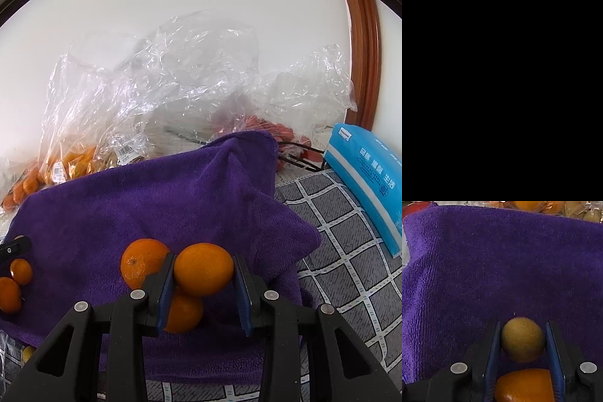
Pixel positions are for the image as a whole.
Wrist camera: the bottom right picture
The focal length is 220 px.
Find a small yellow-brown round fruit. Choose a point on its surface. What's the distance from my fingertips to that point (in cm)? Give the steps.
Where the fingertips would meet: pixel (522, 328), depth ≈ 13.1 cm
Small yellow-brown round fruit: pixel (523, 339), depth ≈ 10.2 cm
Forward = object depth - fingertip depth = 10.2 - 13.1 = -2.9 cm
Right of the fingertips ≈ 0.1 cm
Down from the fingertips ≈ -0.2 cm
Total distance = √(forward² + right² + down²) = √((-2.9)² + 0.1² + (-0.2)²) = 2.9 cm
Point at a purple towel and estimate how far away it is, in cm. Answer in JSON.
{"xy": [562, 273], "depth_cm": 18.3}
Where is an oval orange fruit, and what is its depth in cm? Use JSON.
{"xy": [526, 394], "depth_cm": 9.6}
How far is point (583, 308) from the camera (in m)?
0.168
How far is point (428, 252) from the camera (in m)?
0.124
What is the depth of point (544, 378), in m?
0.103
